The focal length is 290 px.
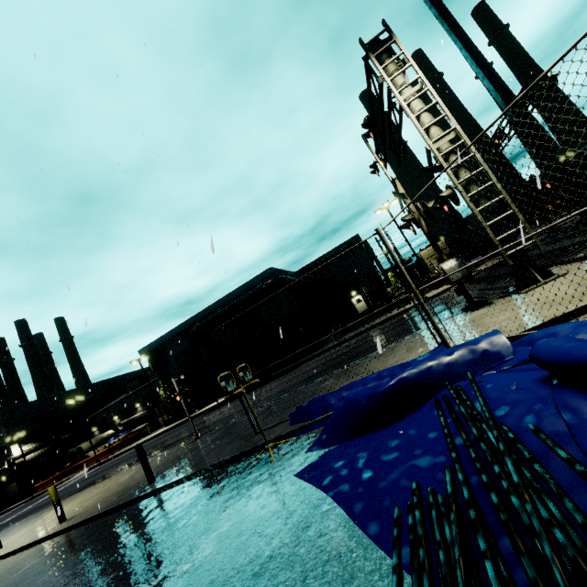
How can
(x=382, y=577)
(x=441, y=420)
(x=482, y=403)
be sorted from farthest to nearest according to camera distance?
(x=441, y=420)
(x=482, y=403)
(x=382, y=577)

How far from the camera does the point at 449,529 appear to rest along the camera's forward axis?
2.11 m

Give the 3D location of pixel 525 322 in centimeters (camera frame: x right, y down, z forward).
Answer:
(432, 54, 548)

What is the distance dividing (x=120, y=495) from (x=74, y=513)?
9.75ft

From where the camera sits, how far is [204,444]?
1043 cm

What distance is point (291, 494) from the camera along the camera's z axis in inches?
156

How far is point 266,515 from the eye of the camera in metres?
3.76

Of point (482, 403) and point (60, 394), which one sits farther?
point (60, 394)

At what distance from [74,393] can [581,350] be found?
78.5 metres

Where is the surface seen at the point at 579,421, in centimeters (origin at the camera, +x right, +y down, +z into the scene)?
(224, 100, 230)

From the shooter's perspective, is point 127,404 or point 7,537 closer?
point 7,537

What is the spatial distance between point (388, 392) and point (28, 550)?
1229 centimetres

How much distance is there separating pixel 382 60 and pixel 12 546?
67.5 feet

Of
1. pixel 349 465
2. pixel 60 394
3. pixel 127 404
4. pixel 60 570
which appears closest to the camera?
pixel 349 465

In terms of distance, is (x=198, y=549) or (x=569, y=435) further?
(x=198, y=549)

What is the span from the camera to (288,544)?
299cm

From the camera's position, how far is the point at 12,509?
135ft

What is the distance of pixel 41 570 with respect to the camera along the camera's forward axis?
640 centimetres

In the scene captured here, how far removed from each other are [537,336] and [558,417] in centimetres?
236

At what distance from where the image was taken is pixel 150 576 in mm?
3762

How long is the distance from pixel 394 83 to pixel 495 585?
11.3 meters

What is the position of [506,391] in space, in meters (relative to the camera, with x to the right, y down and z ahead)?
(2.38, 1.09, 3.28)

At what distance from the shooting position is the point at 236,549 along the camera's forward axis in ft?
11.0
